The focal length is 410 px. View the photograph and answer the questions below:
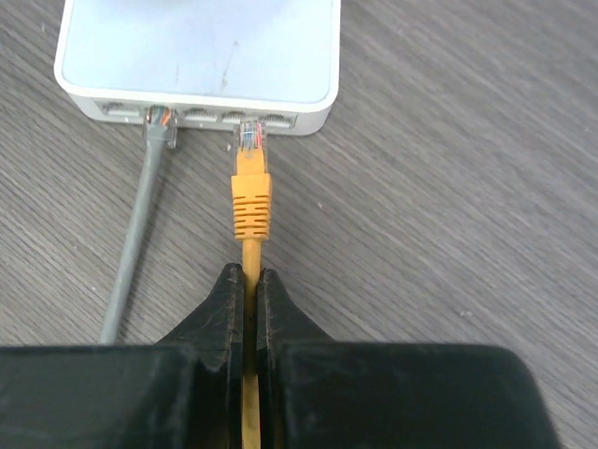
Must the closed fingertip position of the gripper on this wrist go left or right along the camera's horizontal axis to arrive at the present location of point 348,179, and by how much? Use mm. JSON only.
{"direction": "right", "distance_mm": 38}

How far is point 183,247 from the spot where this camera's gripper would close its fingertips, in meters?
0.03

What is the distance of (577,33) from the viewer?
7.75 inches

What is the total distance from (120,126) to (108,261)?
0.06 m

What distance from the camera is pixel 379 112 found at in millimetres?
178

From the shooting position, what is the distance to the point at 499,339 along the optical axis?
0.17m

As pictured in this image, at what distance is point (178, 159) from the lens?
163 millimetres

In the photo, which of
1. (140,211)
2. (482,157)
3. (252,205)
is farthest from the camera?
(482,157)

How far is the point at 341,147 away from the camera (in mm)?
173

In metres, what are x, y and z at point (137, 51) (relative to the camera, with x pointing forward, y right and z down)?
(0.143, -0.059, -0.063)

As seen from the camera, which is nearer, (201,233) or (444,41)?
(201,233)

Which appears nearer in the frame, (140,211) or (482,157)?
(140,211)

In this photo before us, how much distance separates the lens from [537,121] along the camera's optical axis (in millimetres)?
187

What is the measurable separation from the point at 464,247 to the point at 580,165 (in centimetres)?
6.5

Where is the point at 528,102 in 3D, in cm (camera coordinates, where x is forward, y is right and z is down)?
(18.8, 10.0, -5.4)

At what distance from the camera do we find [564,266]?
0.18 metres

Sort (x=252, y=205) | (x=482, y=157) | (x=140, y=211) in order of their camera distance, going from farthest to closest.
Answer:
(x=482, y=157)
(x=140, y=211)
(x=252, y=205)

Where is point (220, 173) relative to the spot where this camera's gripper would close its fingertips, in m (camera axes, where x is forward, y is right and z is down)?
(0.016, -0.015, -0.041)

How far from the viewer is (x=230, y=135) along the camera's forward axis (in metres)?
0.17

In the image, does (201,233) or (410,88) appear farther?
(410,88)

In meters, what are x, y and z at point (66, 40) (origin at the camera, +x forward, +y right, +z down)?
(0.140, -0.085, -0.067)

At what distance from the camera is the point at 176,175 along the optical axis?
0.16 meters

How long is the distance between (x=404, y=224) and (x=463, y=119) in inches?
2.15

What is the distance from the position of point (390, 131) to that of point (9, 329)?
0.17m

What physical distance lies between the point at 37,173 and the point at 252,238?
0.10m

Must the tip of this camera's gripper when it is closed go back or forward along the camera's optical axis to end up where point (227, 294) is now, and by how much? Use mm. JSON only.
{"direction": "back", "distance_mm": 40}

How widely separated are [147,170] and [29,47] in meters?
0.08
